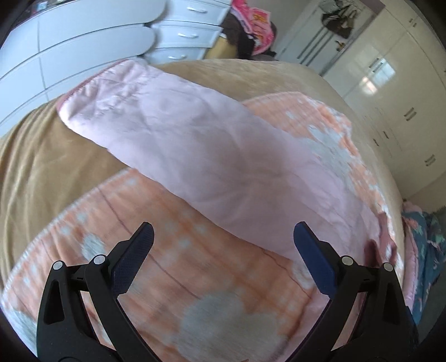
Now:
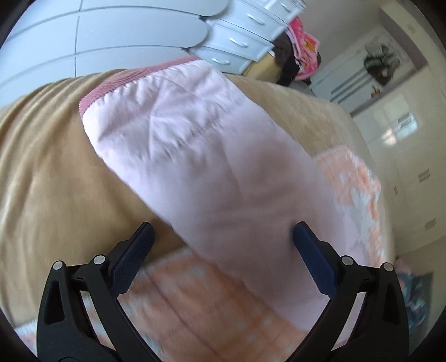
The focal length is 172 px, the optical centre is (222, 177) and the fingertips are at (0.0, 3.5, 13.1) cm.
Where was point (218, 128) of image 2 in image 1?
[136, 94]
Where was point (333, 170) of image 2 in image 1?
[272, 108]
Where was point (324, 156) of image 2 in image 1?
[259, 98]
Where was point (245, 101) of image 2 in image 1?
[161, 74]
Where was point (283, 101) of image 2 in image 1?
[212, 68]
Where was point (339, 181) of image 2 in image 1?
[285, 117]
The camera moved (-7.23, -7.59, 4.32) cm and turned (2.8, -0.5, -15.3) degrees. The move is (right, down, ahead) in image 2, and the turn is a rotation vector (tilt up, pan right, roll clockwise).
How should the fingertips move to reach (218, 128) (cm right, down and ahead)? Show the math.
In image 1: (136, 94)
Lens distortion: too large to triangulate
Depth by eye ≈ 14.2 cm
Right of the camera ≈ -0.4 cm
Down from the camera ≈ -4.2 cm
Offset = (right, down, depth) - fingertips = (-0.4, -4.2, 14.2) - (0.0, 3.5, 13.1) = (-0.4, -7.7, 1.1) cm
Between the fingers? no
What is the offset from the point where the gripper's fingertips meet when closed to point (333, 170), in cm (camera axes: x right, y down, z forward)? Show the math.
In image 1: (272, 108)
Lens distortion: too large to triangulate
Depth by eye ≈ 27.0 cm
Right of the camera ≈ 20.5 cm
Down from the camera ≈ -1.2 cm
Offset = (right, down, depth) - fingertips = (20.5, -1.2, 27.0) - (0.0, 3.5, 13.1) = (20.5, -4.7, 13.9) cm
Between the fingers? no
